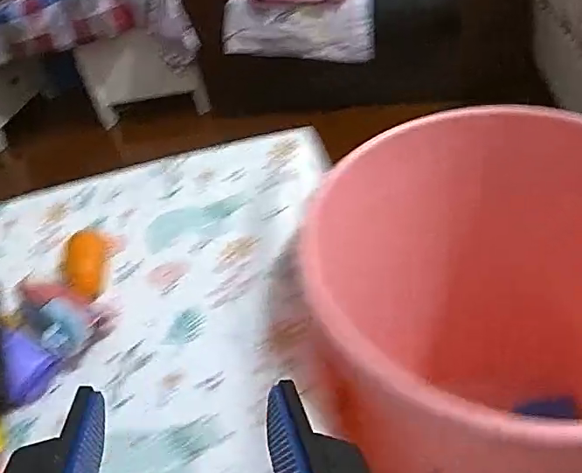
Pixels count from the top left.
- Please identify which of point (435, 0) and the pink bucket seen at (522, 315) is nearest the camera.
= pink bucket seen at (522, 315)
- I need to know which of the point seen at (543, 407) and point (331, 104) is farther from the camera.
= point (331, 104)
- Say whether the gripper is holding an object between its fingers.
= No, there is nothing between the gripper's fingers.
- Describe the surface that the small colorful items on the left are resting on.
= A white surface with a colorful print
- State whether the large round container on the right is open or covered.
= Open at the top
